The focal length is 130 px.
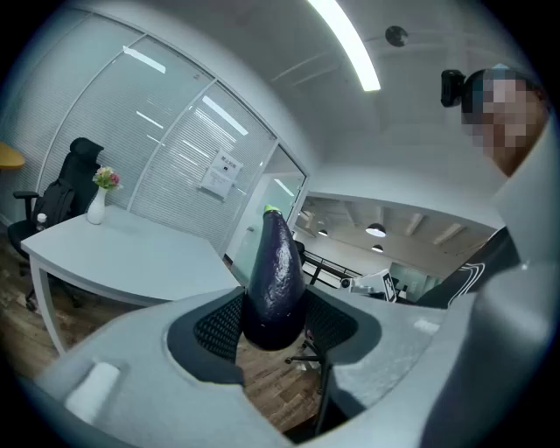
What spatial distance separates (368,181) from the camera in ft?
5.827

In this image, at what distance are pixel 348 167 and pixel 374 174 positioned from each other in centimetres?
49.3

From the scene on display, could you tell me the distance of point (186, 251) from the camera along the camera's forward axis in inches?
32.37

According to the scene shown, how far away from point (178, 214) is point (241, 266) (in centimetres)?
153.4

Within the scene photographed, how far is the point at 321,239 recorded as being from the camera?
22.180ft

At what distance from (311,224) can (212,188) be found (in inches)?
203.74

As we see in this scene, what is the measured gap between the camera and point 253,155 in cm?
160.6

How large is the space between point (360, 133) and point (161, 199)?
11.310 feet

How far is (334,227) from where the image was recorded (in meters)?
6.541

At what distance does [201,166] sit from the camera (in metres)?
1.221

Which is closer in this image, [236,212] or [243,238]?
[236,212]

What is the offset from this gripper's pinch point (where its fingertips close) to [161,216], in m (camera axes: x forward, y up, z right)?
(0.934, 0.115, -1.166)

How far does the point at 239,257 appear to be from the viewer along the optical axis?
245.2 cm

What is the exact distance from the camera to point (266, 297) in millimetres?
97

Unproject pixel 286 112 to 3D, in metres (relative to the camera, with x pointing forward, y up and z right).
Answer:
(1.776, 1.795, 0.116)

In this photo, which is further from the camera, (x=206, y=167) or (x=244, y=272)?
(x=244, y=272)

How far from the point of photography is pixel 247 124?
1437 mm

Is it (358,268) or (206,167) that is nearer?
(206,167)

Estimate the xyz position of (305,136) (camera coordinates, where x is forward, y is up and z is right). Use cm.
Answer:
(217.5, 159.6, 48.9)

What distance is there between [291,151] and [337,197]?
109.3 cm

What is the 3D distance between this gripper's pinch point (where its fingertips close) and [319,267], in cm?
205.2

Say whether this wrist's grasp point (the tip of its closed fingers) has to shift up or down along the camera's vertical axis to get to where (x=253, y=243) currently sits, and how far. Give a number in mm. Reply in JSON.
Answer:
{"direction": "down", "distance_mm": 325}

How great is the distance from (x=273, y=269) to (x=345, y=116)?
3.174m

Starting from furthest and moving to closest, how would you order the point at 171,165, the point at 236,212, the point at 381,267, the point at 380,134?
the point at 381,267
the point at 380,134
the point at 236,212
the point at 171,165

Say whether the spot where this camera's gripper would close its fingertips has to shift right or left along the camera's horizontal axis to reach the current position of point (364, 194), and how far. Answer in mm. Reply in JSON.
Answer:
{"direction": "right", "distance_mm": 1265}

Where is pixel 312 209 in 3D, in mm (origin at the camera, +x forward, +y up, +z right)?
(5989, 616, 1545)

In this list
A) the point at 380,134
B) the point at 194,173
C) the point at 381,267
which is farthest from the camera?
the point at 381,267
